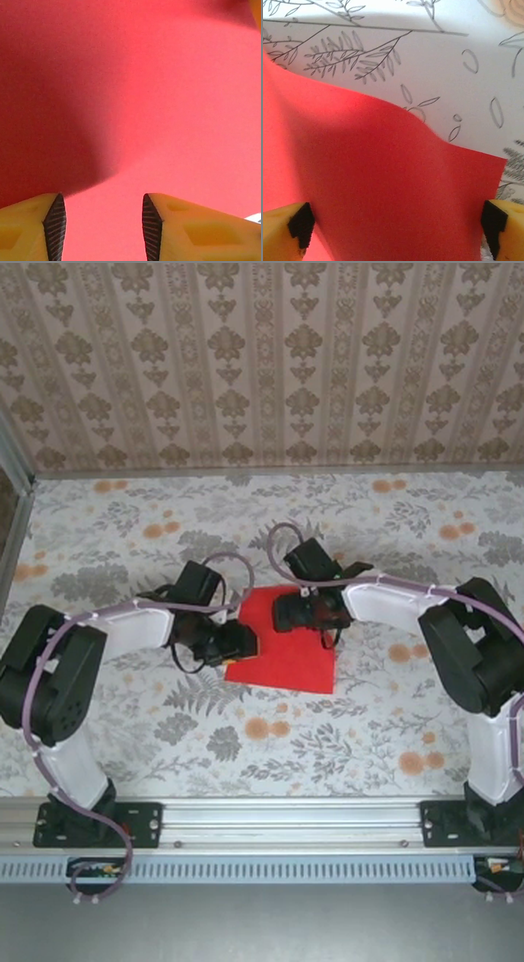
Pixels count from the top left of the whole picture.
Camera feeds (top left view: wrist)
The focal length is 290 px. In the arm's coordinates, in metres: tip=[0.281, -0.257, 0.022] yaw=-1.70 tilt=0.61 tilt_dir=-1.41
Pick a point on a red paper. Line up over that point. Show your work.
Red paper: pixel (140, 72)
Spot straight below the gripper: (89, 192)
Gap right in the image ≈ 0.020 m
Gap up in the image ≈ 0.042 m
Image right, in the arm's axes = (cos(yaw), sin(yaw)) = (cos(-1.70), sin(-1.70)) = (-0.129, -0.992)
Image up, in the arm's axes = (-sin(yaw), cos(yaw)) = (0.992, -0.129)
Move = gap right × image right + gap up × image up = 0.020 × (-0.129, -0.992) + 0.042 × (0.992, -0.129) = (0.039, -0.025) m
New position = tip + move = (0.281, -0.257) + (0.039, -0.025) = (0.320, -0.282) m
Distance to move = √(0.039² + (-0.025)²) = 0.046 m
Lined up to begin with (within 0.02 m)? 0.046 ≥ 0.02, so no
